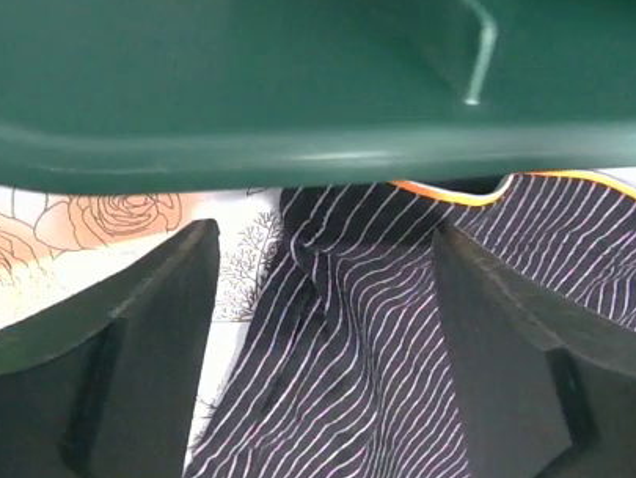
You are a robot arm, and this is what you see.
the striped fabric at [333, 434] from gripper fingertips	105 mm
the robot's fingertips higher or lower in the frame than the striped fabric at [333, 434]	higher
